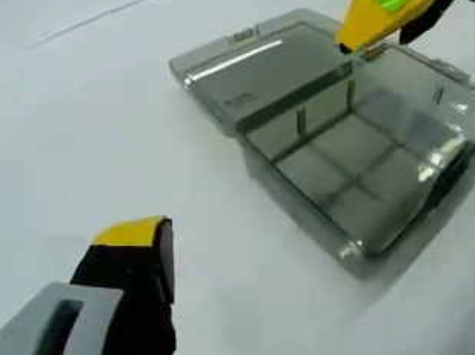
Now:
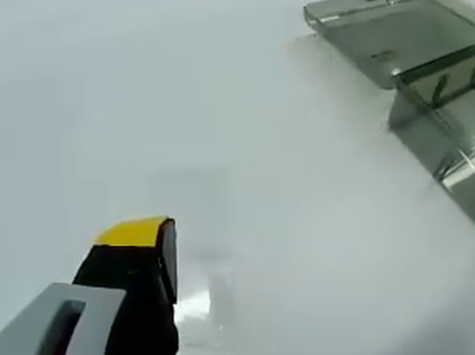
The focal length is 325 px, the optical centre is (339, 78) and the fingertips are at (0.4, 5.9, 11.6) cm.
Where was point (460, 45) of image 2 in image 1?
[314, 75]
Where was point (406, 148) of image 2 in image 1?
[266, 194]
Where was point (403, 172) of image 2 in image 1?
[265, 220]
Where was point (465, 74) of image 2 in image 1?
[335, 101]
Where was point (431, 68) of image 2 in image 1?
[280, 107]
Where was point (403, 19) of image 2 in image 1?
[270, 54]
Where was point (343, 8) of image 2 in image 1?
[209, 55]
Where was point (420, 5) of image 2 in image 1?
[295, 33]
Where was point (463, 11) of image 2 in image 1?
[336, 32]
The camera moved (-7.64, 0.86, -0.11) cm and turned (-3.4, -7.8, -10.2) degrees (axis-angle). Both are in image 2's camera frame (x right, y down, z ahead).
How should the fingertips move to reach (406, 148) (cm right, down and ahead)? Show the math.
Same point in image 1: (266, 194)
Lens distortion: small
Without the rotation = (266, 194) rotated by (3.4, 7.8, 10.2) degrees = (295, 160)
Parallax in x = 295 - 406 = -111 px
Pixels from centre = 295 - 339 = -44 px
Depth = (focal length × move right - pixels from centre × move ahead) / parallax = (325 × (-7.64) - (-44) × (-0.11)) / (-111) = (-2483 - 4.84) / (-111) = -2487.84 / (-111) = 22.4 cm
Right of the camera ≈ 4.7 cm
Down from the camera ≈ 5.0 cm
From the fingertips = (right, down, depth) - fingertips = (4.7, 5.0, 22.4) - (0.4, 5.9, 11.6) = (4.3, -0.9, 10.8) cm
Between the fingers? no
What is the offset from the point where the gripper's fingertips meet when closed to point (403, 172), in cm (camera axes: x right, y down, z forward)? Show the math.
Same point in image 1: (265, 220)
Lens distortion: too large to triangulate
Estimated depth ≈ 20.0 cm
Right of the camera ≈ 4.1 cm
Down from the camera ≈ 6.1 cm
From the fingertips = (right, down, depth) - fingertips = (4.1, 6.1, 20.0) - (0.4, 5.9, 11.6) = (3.7, 0.2, 8.4) cm
Between the fingers? no
